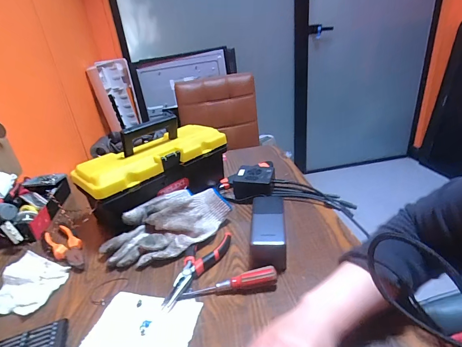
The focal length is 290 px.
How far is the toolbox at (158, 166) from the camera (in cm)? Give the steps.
Edge pixels: (89, 202), (224, 133)
Actual size across the line of sight ≈ 31.6 cm
Size in pixels = sqrt((224 - 89)^2 + (202 - 133)^2) = 152 px
Depth = focal length * actual size / size in pixels = 290 * 31.6 / 152 = 60.3 cm
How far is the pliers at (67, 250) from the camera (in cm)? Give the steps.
Edge pixels: (58, 226), (82, 269)
Actual size across the line of sight ≈ 8.7 cm
Size in pixels = sqrt((82 - 58)^2 + (269 - 226)^2) = 49 px
Depth = focal length * actual size / size in pixels = 290 * 8.7 / 49 = 51.5 cm
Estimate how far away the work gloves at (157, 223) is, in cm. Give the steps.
Edge pixels: (106, 265), (231, 204)
Actual size across the line of sight ≈ 24.4 cm
Size in pixels = sqrt((231 - 106)^2 + (265 - 204)^2) = 139 px
Depth = focal length * actual size / size in pixels = 290 * 24.4 / 139 = 50.9 cm
